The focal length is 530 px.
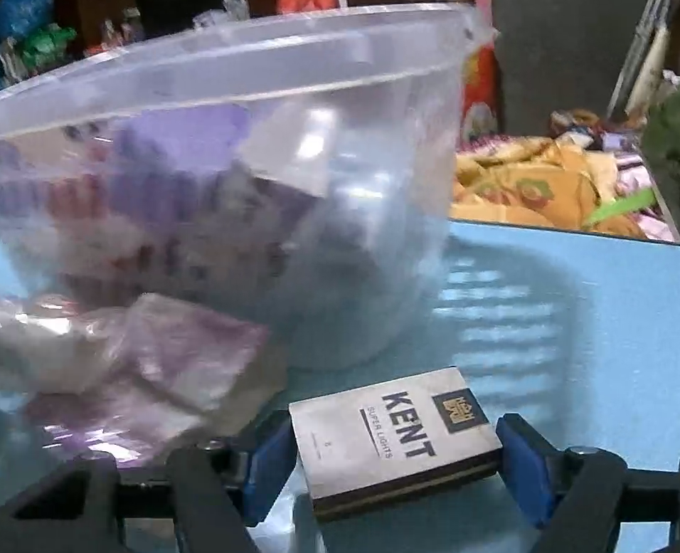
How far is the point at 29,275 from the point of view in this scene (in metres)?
0.27

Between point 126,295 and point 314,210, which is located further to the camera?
point 126,295

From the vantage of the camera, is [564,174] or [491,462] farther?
[564,174]

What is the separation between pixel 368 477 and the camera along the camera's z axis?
114mm

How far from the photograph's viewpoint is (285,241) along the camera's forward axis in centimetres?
18.1

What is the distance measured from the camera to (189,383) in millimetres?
174

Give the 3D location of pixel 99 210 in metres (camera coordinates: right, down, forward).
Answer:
(-0.103, -0.028, 0.208)

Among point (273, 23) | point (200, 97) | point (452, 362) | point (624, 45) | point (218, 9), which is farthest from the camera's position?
point (218, 9)

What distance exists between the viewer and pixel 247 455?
99 millimetres

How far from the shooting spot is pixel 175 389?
0.565 feet

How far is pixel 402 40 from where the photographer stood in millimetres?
134

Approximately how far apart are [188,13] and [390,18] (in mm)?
2918

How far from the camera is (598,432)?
16.5 centimetres

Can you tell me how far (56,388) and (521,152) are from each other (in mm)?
1074

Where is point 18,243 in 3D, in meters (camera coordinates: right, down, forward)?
(-0.180, -0.019, 0.256)

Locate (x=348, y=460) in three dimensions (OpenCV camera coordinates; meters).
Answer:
(0.001, 0.043, 0.119)

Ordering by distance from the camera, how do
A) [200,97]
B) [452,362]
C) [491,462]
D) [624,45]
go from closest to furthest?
[491,462] → [200,97] → [452,362] → [624,45]

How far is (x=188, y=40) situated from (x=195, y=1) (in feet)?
9.15

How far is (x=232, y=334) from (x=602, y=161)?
38.98 inches

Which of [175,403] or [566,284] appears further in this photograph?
[566,284]

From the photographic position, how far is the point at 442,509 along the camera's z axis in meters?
0.15

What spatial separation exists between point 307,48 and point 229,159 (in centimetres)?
5.1

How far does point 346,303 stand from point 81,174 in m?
0.12
